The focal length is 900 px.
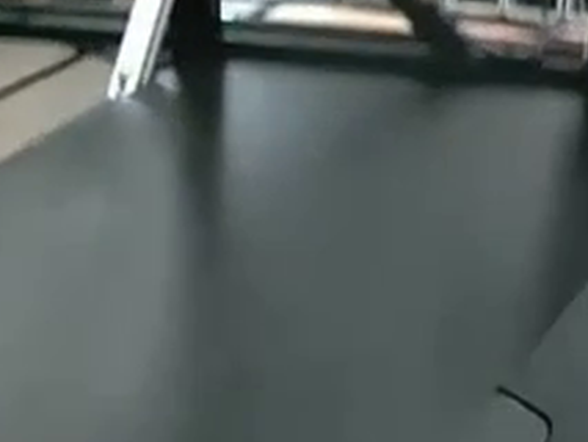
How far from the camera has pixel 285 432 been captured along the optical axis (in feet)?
1.20

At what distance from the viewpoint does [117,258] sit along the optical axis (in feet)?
1.64

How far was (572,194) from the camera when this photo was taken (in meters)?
0.53

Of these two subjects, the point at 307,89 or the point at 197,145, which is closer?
the point at 197,145

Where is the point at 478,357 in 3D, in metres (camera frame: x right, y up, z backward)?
(0.082, -0.061, -0.395)

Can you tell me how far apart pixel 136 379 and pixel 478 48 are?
45.6 cm

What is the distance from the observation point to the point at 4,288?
0.48 metres

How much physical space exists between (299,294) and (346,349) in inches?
2.06

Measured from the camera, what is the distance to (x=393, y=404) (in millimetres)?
373

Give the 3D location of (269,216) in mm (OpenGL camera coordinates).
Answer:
(-11, 3, -531)

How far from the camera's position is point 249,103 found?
0.70 meters

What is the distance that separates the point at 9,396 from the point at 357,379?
137mm

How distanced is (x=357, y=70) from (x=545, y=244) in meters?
0.33

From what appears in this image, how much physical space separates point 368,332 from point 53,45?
1.855 feet

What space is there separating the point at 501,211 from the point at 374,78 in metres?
0.26

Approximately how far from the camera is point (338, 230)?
20.01 inches

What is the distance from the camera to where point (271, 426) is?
36.9cm

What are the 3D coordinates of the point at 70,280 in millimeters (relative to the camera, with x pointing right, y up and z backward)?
(-103, -28, -482)

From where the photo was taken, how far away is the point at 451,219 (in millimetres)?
514
